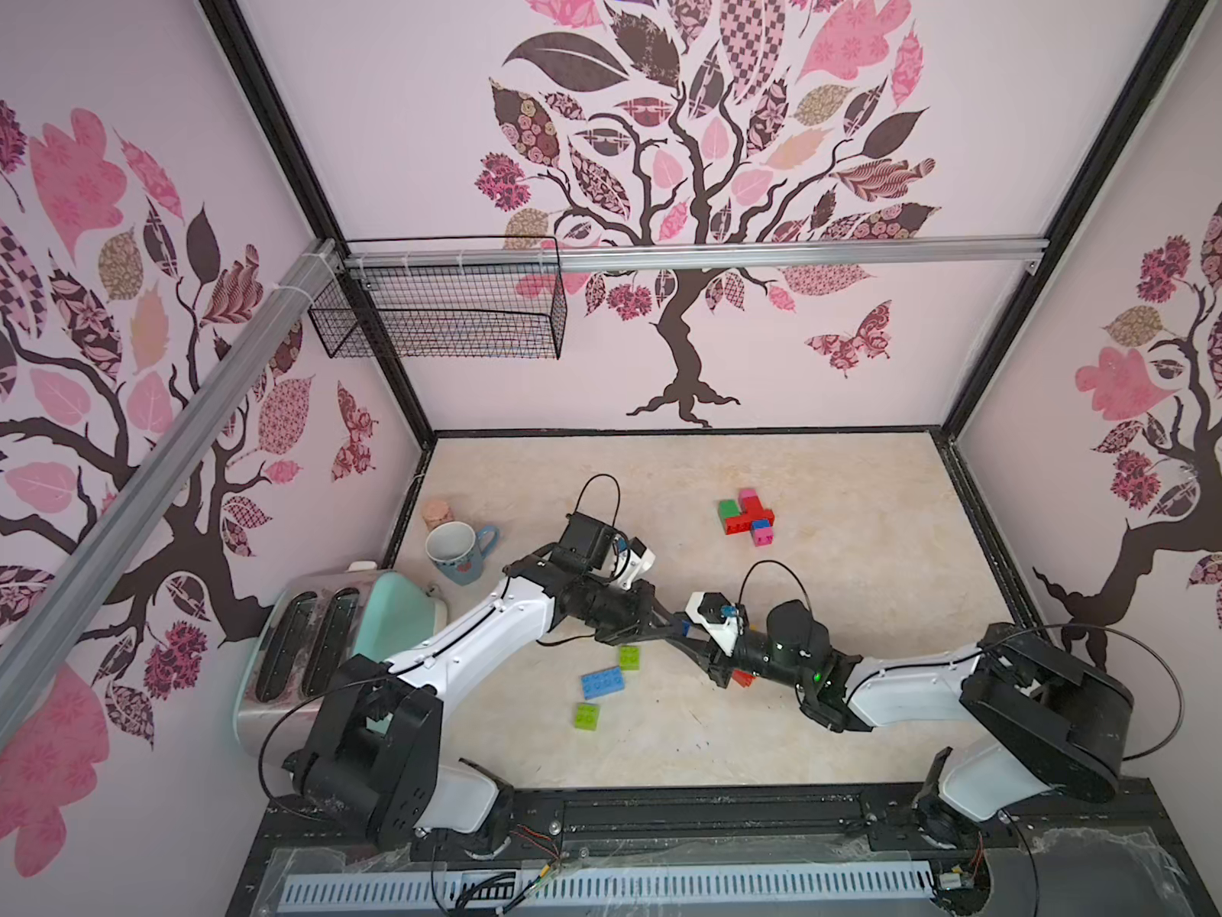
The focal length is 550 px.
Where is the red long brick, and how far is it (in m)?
(734, 525), 1.061 m
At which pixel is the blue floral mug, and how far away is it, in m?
(455, 549), 0.979 m
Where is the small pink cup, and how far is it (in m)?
(435, 513), 0.956 m
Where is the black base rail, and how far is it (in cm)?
(687, 830), 76.2 cm
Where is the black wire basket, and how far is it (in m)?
(423, 290), 0.940 m
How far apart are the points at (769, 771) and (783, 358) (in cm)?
77.0
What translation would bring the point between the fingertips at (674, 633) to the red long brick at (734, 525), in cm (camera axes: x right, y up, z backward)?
11.8, 13.6, -26.0
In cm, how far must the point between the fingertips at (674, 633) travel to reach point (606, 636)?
10.5
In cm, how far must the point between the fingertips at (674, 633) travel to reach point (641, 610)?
10.7
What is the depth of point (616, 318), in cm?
106.3
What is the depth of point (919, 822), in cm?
73.8
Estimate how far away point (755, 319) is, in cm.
108.1
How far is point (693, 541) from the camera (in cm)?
105.2
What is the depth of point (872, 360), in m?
1.16
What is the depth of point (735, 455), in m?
1.20
